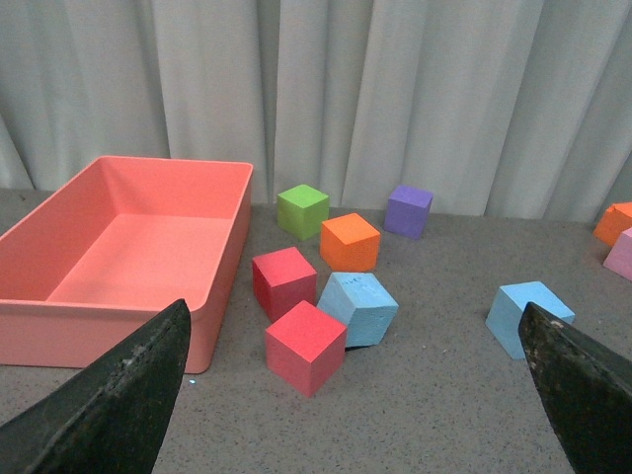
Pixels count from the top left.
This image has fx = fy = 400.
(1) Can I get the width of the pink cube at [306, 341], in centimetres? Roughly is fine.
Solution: 8 centimeters
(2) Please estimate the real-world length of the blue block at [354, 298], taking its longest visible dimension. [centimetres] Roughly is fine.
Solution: 9 centimeters
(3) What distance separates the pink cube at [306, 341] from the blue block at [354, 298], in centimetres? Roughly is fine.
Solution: 7 centimeters
